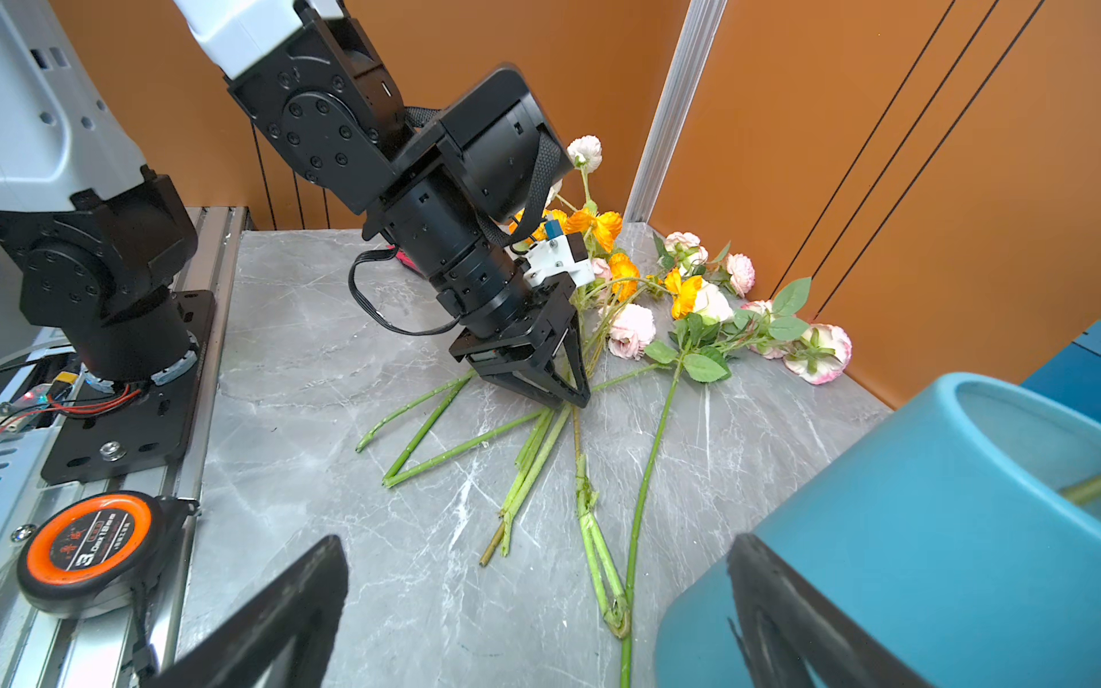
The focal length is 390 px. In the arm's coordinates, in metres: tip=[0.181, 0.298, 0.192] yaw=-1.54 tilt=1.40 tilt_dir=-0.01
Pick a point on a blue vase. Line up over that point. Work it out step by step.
Blue vase: at (934, 534)
Spot straight below the gripper: below the image
Error right in the image ≈ 0.116 m
Error up in the image ≈ 0.009 m
Image right, in the arm's axes = (cos(yaw), sin(yaw)) = (cos(-1.54), sin(-1.54)) = (0.031, -1.000)
Image up, in the arm's axes = (-sin(yaw), cos(yaw)) = (1.000, 0.031)
Move = error right * image right + error up * image up = 0.116 * (0.031, -1.000) + 0.009 * (1.000, 0.031) = (0.013, -0.116) m
New position = tip + move = (0.181, 0.298) + (0.013, -0.116) = (0.194, 0.182) m
Length of the move = sqrt(0.013^2 + (-0.116)^2) = 0.117 m
Lined up already (within 0.02 m)? 0.117 >= 0.02, so no
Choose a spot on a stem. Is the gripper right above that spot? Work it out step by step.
Stem: at (422, 402)
Spot straight below the gripper: below the image
Error right in the image ≈ -0.069 m
Error up in the image ≈ 0.205 m
Image right, in the arm's axes = (cos(yaw), sin(yaw)) = (cos(-1.54), sin(-1.54)) = (0.031, -1.000)
Image up, in the arm's axes = (-sin(yaw), cos(yaw)) = (1.000, 0.031)
Move = error right * image right + error up * image up = -0.069 * (0.031, -1.000) + 0.205 * (1.000, 0.031) = (0.203, 0.075) m
New position = tip + move = (0.181, 0.298) + (0.203, 0.075) = (0.384, 0.373) m
Length of the move = sqrt(0.203^2 + 0.075^2) = 0.216 m
Lined up (within 0.02 m)? 0.216 >= 0.02, so no
